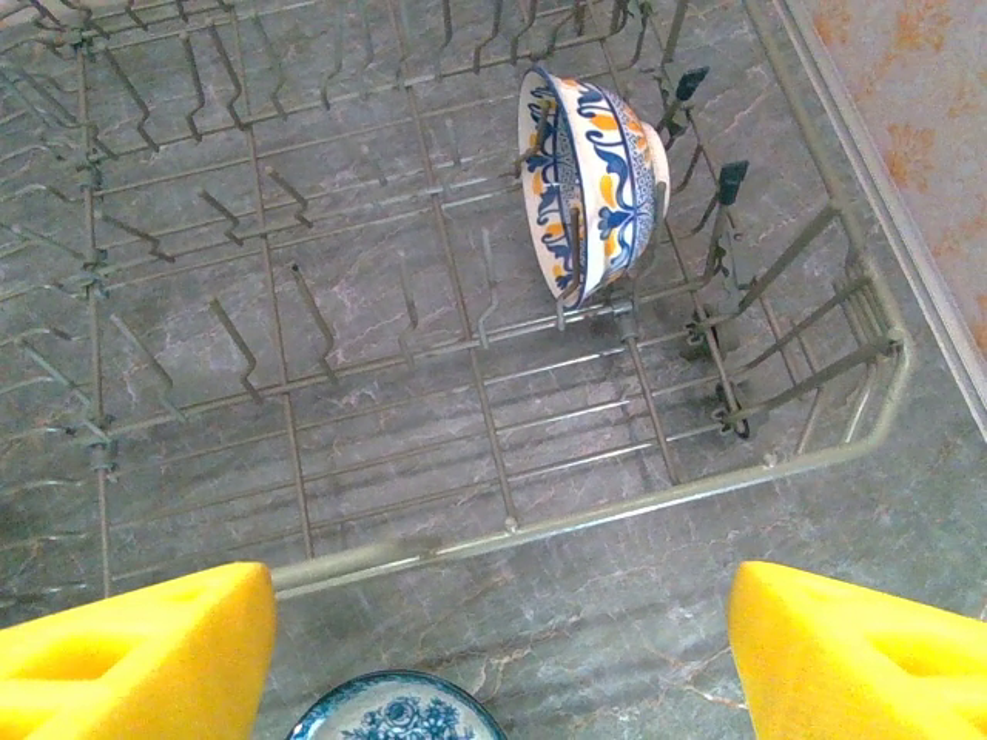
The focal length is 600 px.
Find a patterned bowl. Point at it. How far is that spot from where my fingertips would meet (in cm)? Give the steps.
Where the fingertips would meet: pixel (502, 591), depth ≈ 9.3 cm
Patterned bowl: pixel (597, 162), depth ≈ 25.8 cm
Forward = object depth - fingertip depth = 25.8 - 9.3 = 16.5 cm
Right of the fingertips ≈ 4.2 cm
Down from the fingertips ≈ -12.2 cm
Distance = √(forward² + right² + down²) = √(16.5² + 4.2² + (-12.2)²) = 20.9 cm
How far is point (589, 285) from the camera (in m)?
0.287
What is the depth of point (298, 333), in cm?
38.9
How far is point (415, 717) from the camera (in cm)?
30.8
